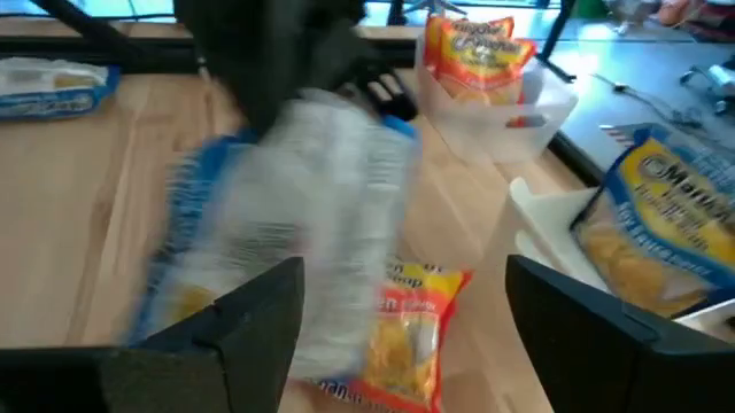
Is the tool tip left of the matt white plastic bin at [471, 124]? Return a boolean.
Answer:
True
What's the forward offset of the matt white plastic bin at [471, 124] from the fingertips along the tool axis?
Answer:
322 millimeters
